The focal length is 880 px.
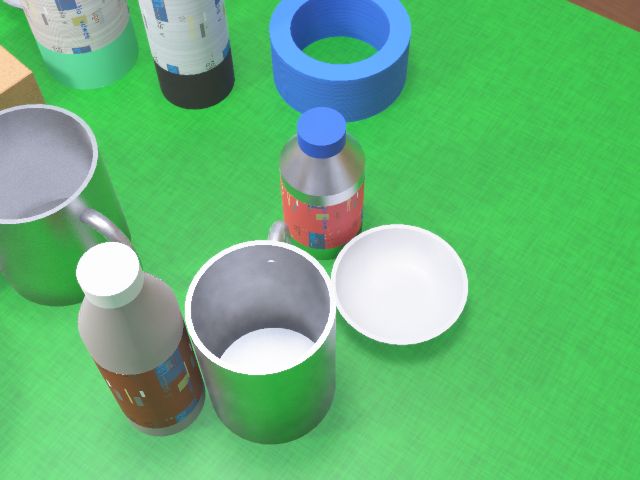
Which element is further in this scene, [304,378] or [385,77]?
[385,77]

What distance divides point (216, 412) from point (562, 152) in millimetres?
323

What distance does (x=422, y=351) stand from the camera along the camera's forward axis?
1.895ft

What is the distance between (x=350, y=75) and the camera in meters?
0.64

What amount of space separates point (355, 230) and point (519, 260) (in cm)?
11.7

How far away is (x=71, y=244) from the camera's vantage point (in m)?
0.55

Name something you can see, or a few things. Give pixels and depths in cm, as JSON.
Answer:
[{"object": "bottle", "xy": [139, 341], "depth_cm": 44.7}]

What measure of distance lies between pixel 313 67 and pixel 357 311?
0.19 metres

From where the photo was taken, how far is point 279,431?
52.7 cm

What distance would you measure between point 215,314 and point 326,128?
0.13 metres

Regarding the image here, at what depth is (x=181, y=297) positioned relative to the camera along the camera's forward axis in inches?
23.67

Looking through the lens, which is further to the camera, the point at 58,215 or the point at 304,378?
the point at 58,215

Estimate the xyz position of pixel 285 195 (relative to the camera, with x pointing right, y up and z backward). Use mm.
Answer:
(-22, 29, -572)

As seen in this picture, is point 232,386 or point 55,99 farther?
point 55,99

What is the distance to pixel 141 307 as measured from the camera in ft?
1.44

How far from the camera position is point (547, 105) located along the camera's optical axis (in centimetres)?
68.6

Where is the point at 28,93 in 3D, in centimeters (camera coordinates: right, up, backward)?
(-22.2, 11.2, -66.9)

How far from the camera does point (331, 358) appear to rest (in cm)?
50.0
